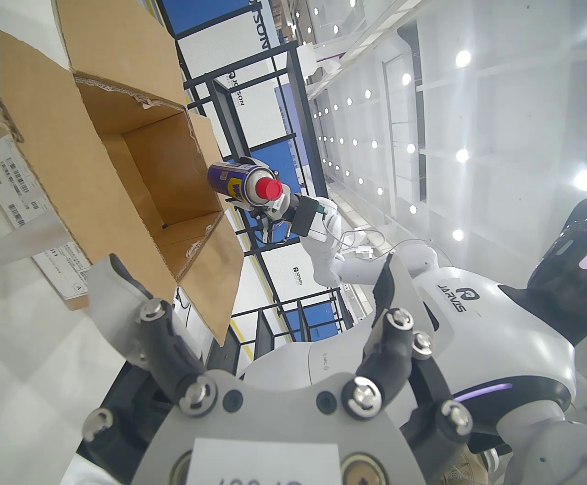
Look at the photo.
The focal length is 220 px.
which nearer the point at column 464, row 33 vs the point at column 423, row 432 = The point at column 423, row 432
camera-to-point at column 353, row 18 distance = 4.12 m
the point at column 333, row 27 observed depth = 4.46 m
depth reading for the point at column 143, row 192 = 0.49 m
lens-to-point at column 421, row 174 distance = 4.73 m
